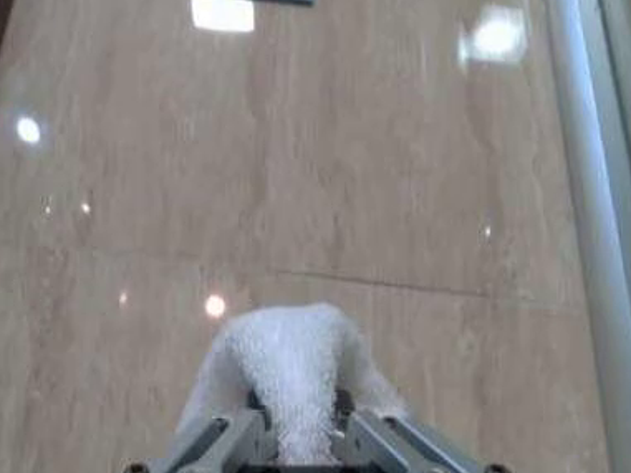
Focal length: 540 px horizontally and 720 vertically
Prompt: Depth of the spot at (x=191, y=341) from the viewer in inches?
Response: 15.0 inches.

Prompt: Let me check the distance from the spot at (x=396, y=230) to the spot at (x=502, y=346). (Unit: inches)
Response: 4.0 inches.

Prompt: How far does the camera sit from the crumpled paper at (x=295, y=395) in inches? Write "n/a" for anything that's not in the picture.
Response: n/a

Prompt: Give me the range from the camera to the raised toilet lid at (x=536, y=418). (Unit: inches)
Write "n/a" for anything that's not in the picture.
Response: n/a

